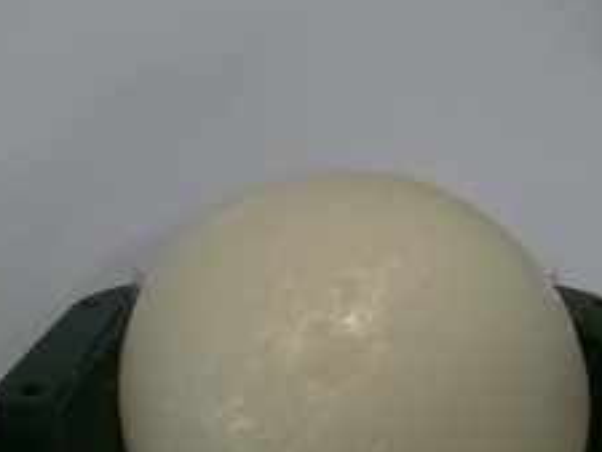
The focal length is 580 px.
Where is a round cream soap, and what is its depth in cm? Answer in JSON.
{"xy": [351, 389], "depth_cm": 6.8}
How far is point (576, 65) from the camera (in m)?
0.154
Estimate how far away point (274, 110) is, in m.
0.144
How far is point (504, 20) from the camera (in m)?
0.160
